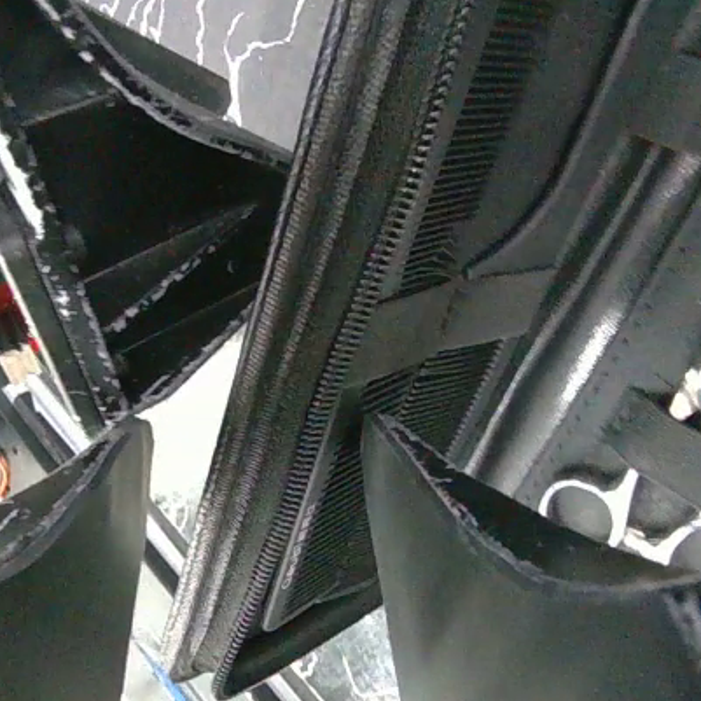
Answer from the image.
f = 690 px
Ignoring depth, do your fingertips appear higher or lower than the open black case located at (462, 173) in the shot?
In the shot, the fingertips appear lower than the open black case located at (462, 173).
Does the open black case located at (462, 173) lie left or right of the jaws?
Right, that's it.
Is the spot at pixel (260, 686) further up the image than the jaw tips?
No.
